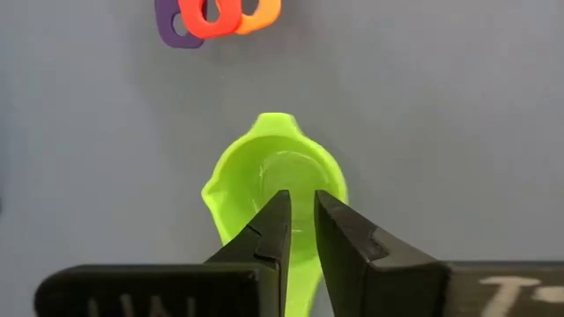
Depth ordering question: the point at [467, 253] in front of the point at [131, 26] relative to the camera?
Answer: yes
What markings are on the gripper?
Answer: There are pale, light-coloured marks on its dark surface, partly cut off by the bottom edge.
distance from the green cup at [273, 180] to the point at [412, 212], in inches? Number only.
Answer: 2.8
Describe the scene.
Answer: A black two-jawed gripper reaches in from the bottom over a bright lime-green cup-like object with a handle. Purple, red-orange and orange looped pieces are partly visible at the top. Everything is seen against a plain grey surface.
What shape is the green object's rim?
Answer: Round, with small pointed spouts
